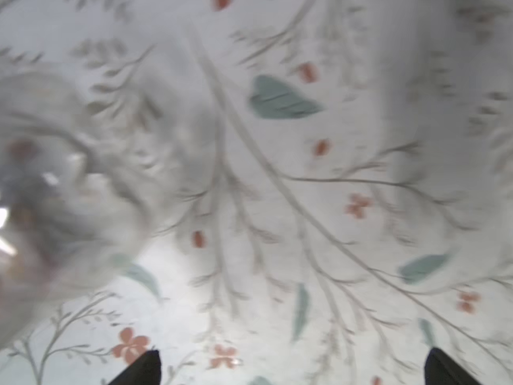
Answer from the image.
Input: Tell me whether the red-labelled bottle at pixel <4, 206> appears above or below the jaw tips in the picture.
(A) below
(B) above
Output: B
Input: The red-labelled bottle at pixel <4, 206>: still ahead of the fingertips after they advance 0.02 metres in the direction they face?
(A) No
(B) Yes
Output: B
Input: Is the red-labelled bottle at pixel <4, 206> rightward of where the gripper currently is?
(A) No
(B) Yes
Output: A
